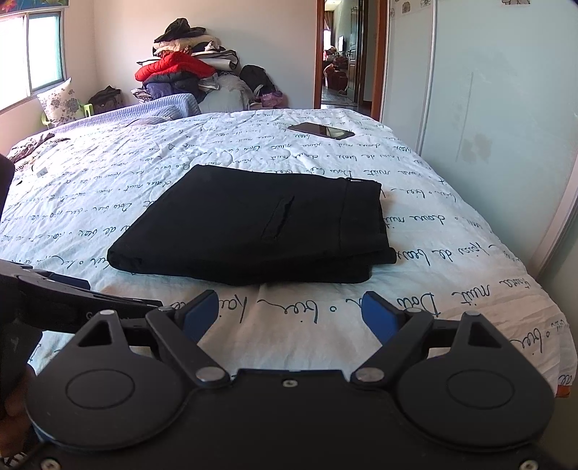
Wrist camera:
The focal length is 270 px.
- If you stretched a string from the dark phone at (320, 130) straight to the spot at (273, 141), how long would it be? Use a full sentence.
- The direct distance between the dark phone at (320, 130) and the spot at (273, 141) works out to 14.0 cm.
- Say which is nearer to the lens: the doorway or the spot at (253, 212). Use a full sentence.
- From the camera's viewpoint, the closer of the doorway and the spot at (253, 212) is the spot at (253, 212).
